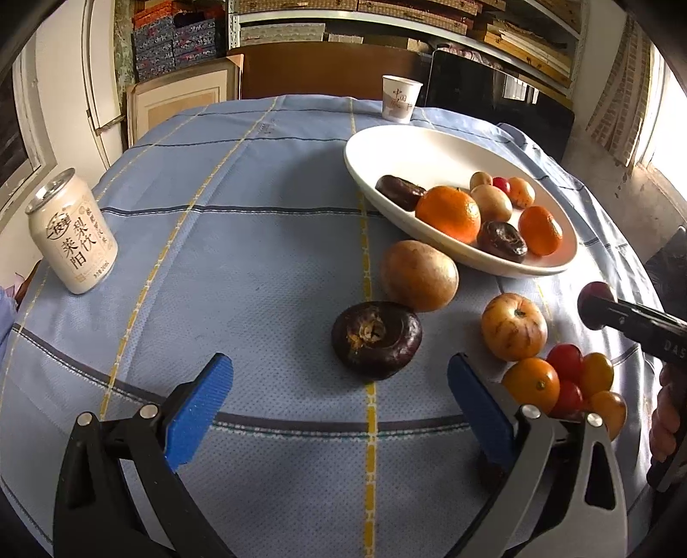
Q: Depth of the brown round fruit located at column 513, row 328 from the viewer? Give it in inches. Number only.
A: 4.8
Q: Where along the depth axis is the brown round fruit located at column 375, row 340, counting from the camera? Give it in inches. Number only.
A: 5.0
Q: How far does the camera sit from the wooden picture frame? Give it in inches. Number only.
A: 32.0
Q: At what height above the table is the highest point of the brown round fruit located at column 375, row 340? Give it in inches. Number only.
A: 0.8
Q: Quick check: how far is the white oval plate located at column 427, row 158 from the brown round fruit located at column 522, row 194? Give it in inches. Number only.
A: 4.9
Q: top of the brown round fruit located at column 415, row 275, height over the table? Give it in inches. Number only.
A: 1.7
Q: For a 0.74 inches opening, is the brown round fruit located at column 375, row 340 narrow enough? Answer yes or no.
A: No.
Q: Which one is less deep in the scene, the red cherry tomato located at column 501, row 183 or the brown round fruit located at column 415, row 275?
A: brown round fruit
